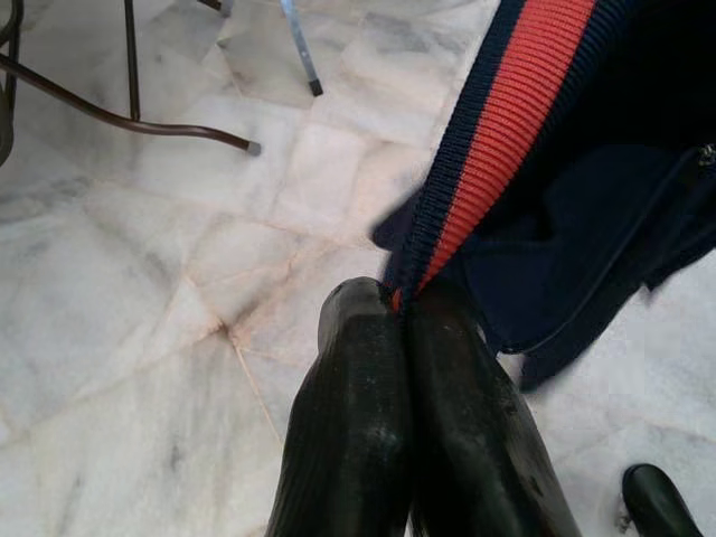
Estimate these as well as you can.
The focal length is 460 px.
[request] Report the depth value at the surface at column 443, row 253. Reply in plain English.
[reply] Close to 7 cm.
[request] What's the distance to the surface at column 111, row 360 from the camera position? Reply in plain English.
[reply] 73 cm.
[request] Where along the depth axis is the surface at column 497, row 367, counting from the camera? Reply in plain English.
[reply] Somewhere near 6 cm.
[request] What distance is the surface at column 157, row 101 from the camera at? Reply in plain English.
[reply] I'd say 94 cm.
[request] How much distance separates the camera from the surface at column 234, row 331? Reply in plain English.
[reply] Its depth is about 73 cm.
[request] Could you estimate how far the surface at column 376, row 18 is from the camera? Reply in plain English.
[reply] That's 100 cm.
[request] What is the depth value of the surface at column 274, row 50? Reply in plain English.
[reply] It's roughly 98 cm from the lens.
